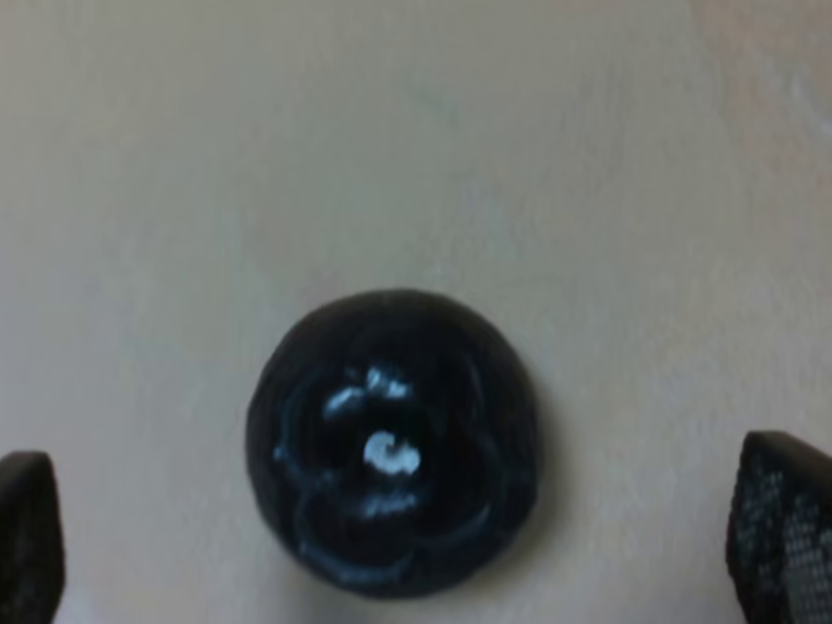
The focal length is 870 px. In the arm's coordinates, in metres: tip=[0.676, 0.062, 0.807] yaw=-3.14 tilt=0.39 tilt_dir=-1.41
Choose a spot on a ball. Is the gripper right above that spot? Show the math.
Ball: at (395, 442)
Spot straight below the gripper: (404, 457)
Gap right in the picture ≈ -0.002 m
Gap up in the picture ≈ 0.002 m
Picture right, in the arm's axes = (cos(yaw), sin(yaw)) = (cos(-3.14), sin(-3.14)) = (-1.000, -0.002)
Picture up, in the arm's axes = (-sin(yaw), cos(yaw)) = (0.002, -1.000)
Move = gap right * picture right + gap up * picture up = -0.002 * (-1.000, -0.002) + 0.002 * (0.002, -1.000) = (0.002, -0.002) m
New position = tip + move = (0.676, 0.062) + (0.002, -0.002) = (0.678, 0.060) m
Length of the move = sqrt(0.002^2 + (-0.002)^2) = 0.003 m
Lined up (within 0.02 m)? 0.003 < 0.02, so yes
